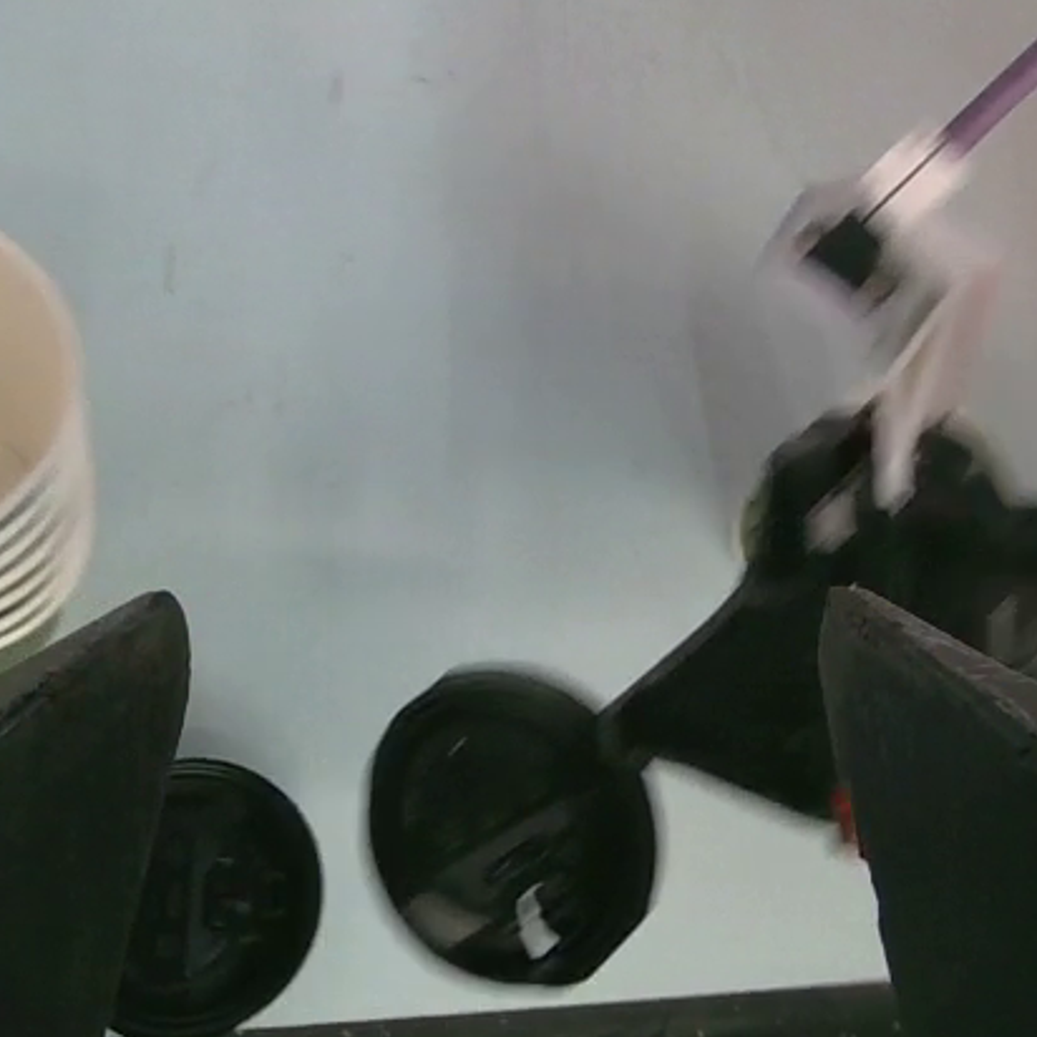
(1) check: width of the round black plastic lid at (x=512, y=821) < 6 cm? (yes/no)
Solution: no
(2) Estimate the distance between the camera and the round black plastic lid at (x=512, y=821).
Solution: approx. 31.8 cm
